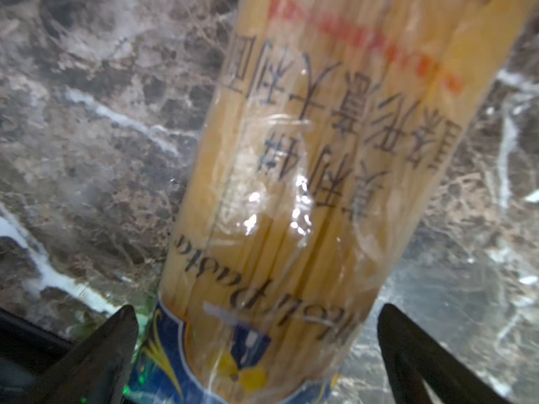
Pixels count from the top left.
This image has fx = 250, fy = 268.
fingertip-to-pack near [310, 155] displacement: 0.5 inches to the right; 2.5 inches up; 0.2 inches back.
